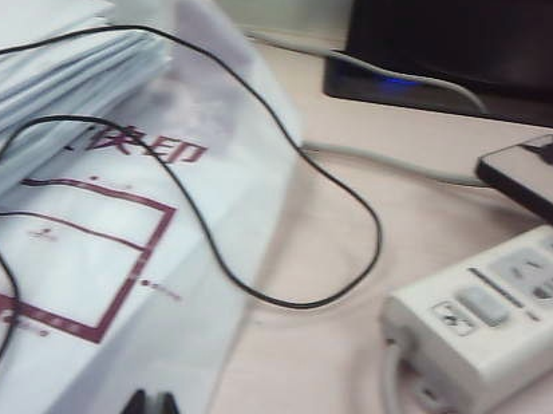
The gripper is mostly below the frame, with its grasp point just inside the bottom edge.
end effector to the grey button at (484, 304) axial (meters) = 0.147
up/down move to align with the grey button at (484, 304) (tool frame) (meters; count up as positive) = -0.113
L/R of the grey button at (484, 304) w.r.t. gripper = right
